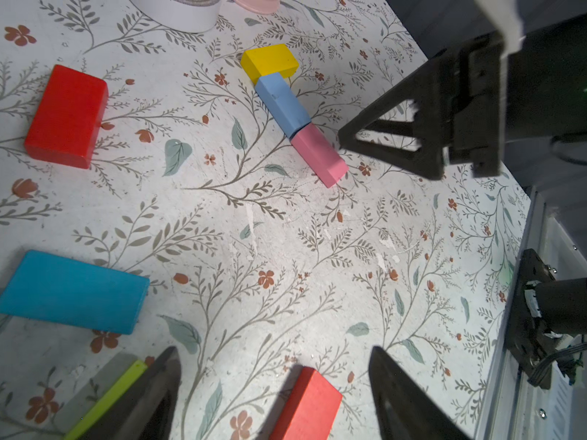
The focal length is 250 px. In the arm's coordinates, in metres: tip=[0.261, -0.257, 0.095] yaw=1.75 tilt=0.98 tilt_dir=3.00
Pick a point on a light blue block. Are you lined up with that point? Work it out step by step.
Light blue block: pixel (272, 89)
Where the gripper would land if it went straight down: (220, 352)
Gap right in the image ≈ 0.027 m
Gap up in the image ≈ 0.220 m
Image right, in the arm's axes = (cos(yaw), sin(yaw)) = (cos(1.75), sin(1.75)) = (-0.178, 0.984)
Image up, in the arm's axes = (-sin(yaw), cos(yaw)) = (-0.984, -0.178)
Move = gap right × image right + gap up × image up = 0.027 × (-0.178, 0.984) + 0.220 × (-0.984, -0.178) = (-0.221, -0.013) m
Target = tip + move = (0.261, -0.257) + (-0.221, -0.013) = (0.040, -0.270) m
Length of the move = √((-0.221)² + (-0.013)²) = 0.221 m
Lined up (within 0.02 m)? 0.221 ≥ 0.02, so no
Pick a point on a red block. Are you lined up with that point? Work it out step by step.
Red block: pixel (59, 141)
Where the gripper would land if it went straight down: (220, 352)
Gap right in the image ≈ -0.113 m
Gap up in the image ≈ 0.108 m
Image right, in the arm's axes = (cos(yaw), sin(yaw)) = (cos(1.75), sin(1.75)) = (-0.178, 0.984)
Image up, in the arm's axes = (-sin(yaw), cos(yaw)) = (-0.984, -0.178)
Move = gap right × image right + gap up × image up = -0.113 × (-0.178, 0.984) + 0.108 × (-0.984, -0.178) = (-0.086, -0.130) m
Target = tip + move = (0.261, -0.257) + (-0.086, -0.130) = (0.175, -0.387) m
Length of the move = √((-0.086)² + (-0.130)²) = 0.156 m
Lined up (within 0.02 m)? 0.156 ≥ 0.02, so no
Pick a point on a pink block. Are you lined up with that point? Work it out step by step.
Pink block: pixel (309, 141)
Where the gripper would land if it went straight down: (220, 352)
Gap right in the image ≈ 0.068 m
Gap up in the image ≈ 0.175 m
Image right, in the arm's axes = (cos(yaw), sin(yaw)) = (cos(1.75), sin(1.75)) = (-0.178, 0.984)
Image up, in the arm's axes = (-sin(yaw), cos(yaw)) = (-0.984, -0.178)
Move = gap right × image right + gap up × image up = 0.068 × (-0.178, 0.984) + 0.175 × (-0.984, -0.178) = (-0.184, 0.036) m
Target = tip + move = (0.261, -0.257) + (-0.184, 0.036) = (0.077, -0.221) m
Length of the move = √((-0.184)² + 0.036²) = 0.187 m
Lined up (within 0.02 m)? 0.187 ≥ 0.02, so no
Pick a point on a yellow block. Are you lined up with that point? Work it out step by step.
Yellow block: pixel (268, 60)
Where the gripper would land if it went straight down: (220, 352)
Gap right in the image ≈ 0.021 m
Gap up in the image ≈ 0.255 m
Image right, in the arm's axes = (cos(yaw), sin(yaw)) = (cos(1.75), sin(1.75)) = (-0.178, 0.984)
Image up, in the arm's axes = (-sin(yaw), cos(yaw)) = (-0.984, -0.178)
Move = gap right × image right + gap up × image up = 0.021 × (-0.178, 0.984) + 0.255 × (-0.984, -0.178) = (-0.255, -0.025) m
Target = tip + move = (0.261, -0.257) + (-0.255, -0.025) = (0.006, -0.282) m
Length of the move = √((-0.255)² + (-0.025)²) = 0.256 m
Lined up (within 0.02 m)? 0.256 ≥ 0.02, so no
